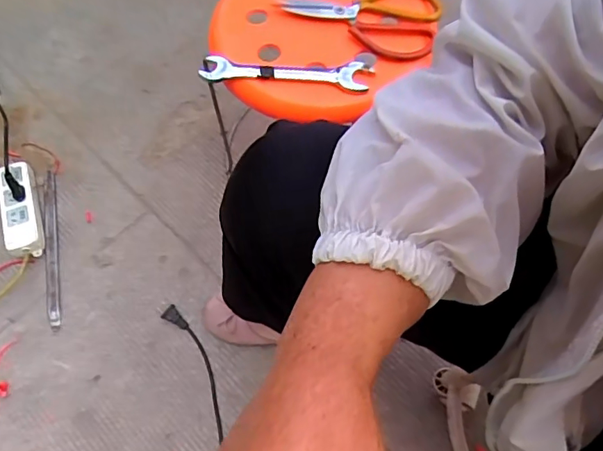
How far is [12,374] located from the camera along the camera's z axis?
726 millimetres

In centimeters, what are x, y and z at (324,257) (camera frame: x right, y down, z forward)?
(1.2, 1.6, 24.7)

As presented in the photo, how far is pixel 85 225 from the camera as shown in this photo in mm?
825

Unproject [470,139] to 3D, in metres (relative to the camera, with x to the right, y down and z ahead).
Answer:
(0.086, -0.044, 0.251)

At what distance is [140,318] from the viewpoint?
0.76 metres

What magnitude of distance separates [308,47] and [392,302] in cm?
53.0

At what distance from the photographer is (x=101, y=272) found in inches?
31.31

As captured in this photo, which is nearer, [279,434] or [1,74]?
[279,434]

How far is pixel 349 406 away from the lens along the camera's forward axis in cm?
20.2

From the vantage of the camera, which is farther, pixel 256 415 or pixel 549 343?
pixel 549 343

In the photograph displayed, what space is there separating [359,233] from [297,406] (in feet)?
0.29

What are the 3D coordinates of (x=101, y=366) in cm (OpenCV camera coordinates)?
(-29.8, 21.0, 73.3)

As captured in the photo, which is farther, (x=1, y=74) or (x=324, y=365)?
(x=1, y=74)

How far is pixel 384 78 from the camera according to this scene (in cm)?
59.1

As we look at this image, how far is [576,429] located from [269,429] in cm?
22.8

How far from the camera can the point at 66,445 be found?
2.254ft

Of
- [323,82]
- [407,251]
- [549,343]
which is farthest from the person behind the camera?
[323,82]

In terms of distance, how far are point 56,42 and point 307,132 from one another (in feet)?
2.81

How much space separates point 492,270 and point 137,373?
0.62m

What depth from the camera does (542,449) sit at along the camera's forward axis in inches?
12.17

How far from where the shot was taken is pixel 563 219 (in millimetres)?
279

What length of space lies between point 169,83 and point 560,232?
0.81 metres

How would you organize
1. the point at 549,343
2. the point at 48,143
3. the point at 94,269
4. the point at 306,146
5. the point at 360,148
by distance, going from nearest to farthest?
the point at 360,148, the point at 549,343, the point at 306,146, the point at 94,269, the point at 48,143
